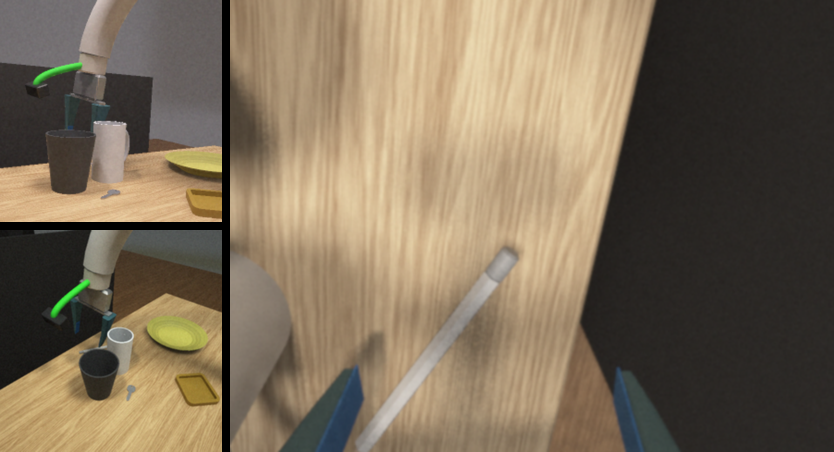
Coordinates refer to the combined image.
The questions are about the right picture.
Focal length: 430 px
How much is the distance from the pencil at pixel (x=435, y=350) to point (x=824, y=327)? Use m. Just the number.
0.482
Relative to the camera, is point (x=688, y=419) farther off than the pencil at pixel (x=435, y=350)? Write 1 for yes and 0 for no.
1
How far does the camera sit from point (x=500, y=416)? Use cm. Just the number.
21.4
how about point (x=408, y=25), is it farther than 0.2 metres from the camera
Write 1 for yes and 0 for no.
0
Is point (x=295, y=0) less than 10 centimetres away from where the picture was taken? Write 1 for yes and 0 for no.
0
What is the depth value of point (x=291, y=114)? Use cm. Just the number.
14.4
